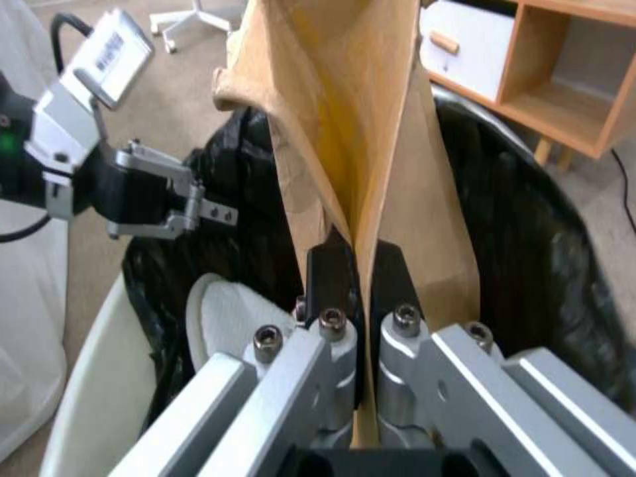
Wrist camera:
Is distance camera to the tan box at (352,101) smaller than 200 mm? Yes.
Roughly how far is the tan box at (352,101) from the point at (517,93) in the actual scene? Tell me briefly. Straight line: 1135 mm.
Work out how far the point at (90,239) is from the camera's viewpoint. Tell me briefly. About 912 mm from the camera.
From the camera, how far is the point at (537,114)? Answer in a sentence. Its depth is about 939 mm.
